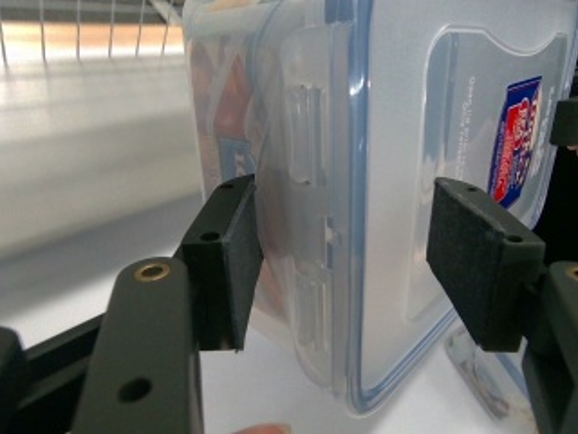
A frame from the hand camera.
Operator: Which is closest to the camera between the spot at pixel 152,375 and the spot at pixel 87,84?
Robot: The spot at pixel 152,375.
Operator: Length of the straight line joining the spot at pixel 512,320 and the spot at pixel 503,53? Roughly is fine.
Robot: 5 inches.
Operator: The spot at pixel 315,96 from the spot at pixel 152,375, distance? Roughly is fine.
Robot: 3 inches.
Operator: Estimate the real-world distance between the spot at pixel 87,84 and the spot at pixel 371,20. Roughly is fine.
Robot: 12 inches.
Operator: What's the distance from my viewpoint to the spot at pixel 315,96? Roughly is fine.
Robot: 4 inches.
